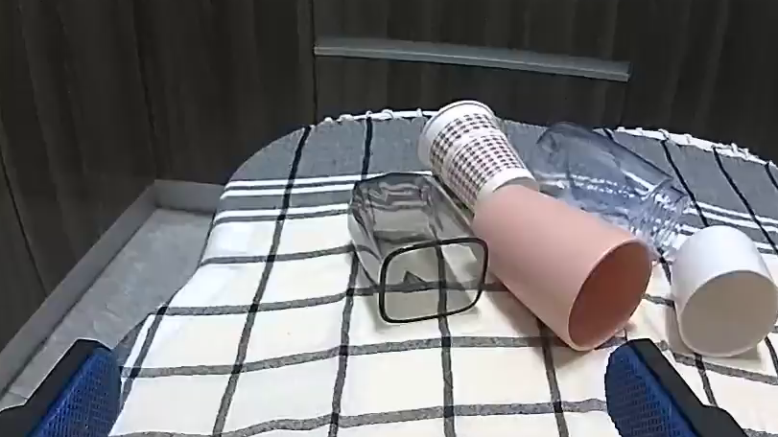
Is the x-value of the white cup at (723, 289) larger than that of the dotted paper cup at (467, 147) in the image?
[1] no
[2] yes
[2] yes
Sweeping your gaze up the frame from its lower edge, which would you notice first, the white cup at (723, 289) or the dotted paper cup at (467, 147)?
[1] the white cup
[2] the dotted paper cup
[1] the white cup
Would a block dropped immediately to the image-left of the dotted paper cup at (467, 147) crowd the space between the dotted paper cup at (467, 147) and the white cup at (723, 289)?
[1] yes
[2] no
[2] no
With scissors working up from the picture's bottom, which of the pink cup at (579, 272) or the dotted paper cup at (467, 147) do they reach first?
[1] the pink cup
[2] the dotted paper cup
[1] the pink cup
